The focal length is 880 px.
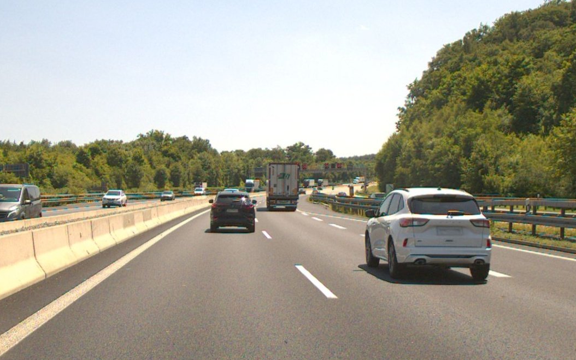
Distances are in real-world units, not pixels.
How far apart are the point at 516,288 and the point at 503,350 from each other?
21.2 ft

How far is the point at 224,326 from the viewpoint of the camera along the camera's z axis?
1019cm

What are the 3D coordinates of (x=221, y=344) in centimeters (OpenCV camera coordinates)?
(-68, 159, 891)

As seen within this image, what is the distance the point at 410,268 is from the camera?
50.3 feet

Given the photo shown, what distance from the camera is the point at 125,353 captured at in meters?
8.29

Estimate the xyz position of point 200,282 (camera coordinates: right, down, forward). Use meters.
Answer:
(-1.49, 1.66, 15.02)

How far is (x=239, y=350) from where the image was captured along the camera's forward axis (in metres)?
8.64

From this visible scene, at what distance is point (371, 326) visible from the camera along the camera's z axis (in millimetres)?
10305

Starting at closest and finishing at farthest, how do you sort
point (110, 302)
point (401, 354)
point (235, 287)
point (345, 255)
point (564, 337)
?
point (401, 354)
point (564, 337)
point (110, 302)
point (235, 287)
point (345, 255)

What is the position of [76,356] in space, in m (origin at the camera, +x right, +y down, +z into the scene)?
(-1.99, 1.60, 8.22)

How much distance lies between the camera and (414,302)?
12.9 metres

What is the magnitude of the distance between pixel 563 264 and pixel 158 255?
9.48 meters

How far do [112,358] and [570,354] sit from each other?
175 inches

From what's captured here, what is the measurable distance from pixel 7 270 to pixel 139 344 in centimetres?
525

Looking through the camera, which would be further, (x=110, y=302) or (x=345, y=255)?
(x=345, y=255)

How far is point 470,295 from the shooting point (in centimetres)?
1384

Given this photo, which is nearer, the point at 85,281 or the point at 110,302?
the point at 110,302

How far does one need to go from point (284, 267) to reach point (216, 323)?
812 centimetres

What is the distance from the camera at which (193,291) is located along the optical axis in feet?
46.1

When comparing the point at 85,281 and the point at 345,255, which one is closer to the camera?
the point at 85,281

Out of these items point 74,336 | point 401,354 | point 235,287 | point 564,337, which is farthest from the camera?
point 235,287

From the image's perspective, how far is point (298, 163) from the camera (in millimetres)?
75025

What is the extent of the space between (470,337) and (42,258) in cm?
883
